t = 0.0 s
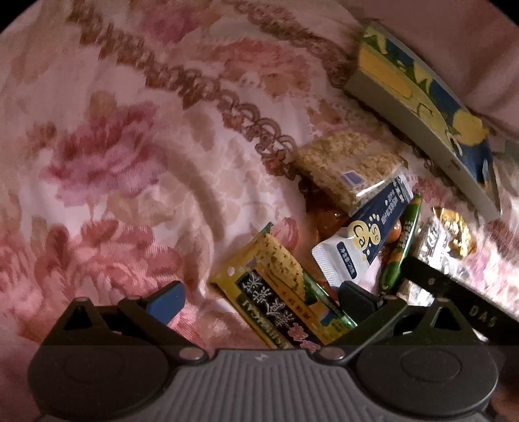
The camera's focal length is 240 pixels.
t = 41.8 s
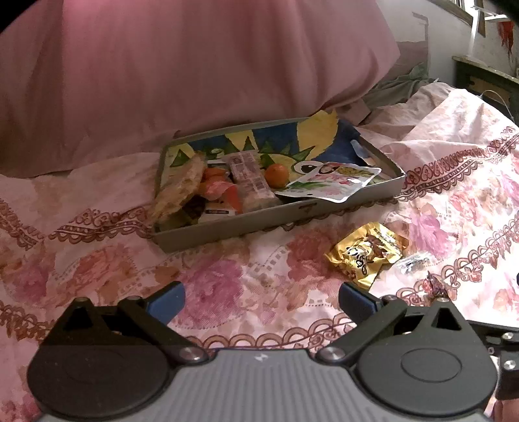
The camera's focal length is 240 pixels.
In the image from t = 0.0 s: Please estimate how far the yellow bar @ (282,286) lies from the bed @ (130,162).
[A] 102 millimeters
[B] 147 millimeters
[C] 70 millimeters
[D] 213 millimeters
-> [B] 147 millimeters
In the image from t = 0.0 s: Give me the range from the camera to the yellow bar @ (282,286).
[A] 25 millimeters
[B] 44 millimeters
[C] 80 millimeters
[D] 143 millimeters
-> [D] 143 millimeters
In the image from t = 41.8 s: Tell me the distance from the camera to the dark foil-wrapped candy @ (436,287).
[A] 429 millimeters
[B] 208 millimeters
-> [B] 208 millimeters
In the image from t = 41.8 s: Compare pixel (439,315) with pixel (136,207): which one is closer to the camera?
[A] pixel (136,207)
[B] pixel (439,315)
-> [B] pixel (439,315)
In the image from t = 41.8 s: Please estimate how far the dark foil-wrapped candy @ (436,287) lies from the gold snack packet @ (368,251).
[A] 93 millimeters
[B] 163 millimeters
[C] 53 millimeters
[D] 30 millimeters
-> [A] 93 millimeters
